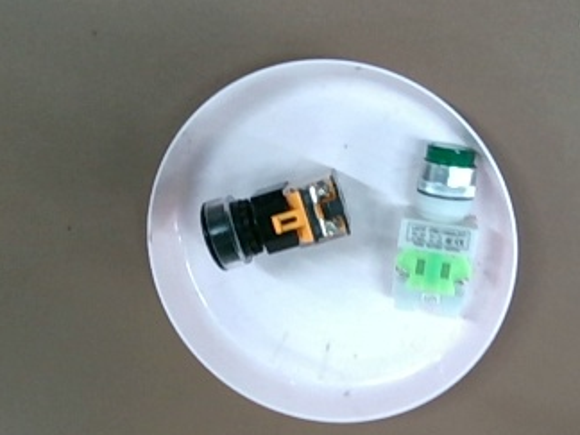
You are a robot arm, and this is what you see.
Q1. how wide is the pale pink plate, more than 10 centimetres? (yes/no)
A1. yes

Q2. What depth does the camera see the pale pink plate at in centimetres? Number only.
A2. 37.5

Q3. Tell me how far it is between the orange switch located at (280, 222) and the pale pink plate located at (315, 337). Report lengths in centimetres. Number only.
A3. 8.0

